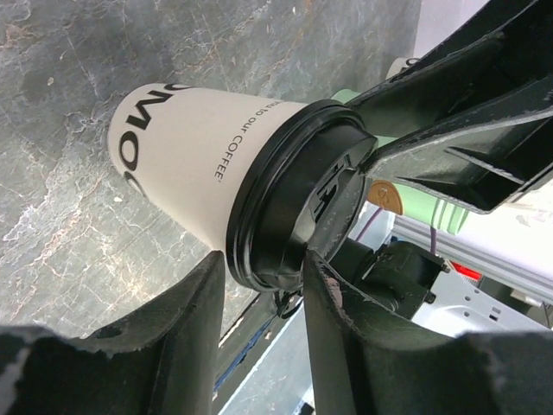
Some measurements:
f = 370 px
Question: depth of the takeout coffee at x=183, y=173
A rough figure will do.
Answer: 155 mm.

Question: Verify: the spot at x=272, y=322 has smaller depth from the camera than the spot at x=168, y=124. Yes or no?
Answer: No.

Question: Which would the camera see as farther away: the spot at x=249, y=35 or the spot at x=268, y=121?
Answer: The spot at x=249, y=35.

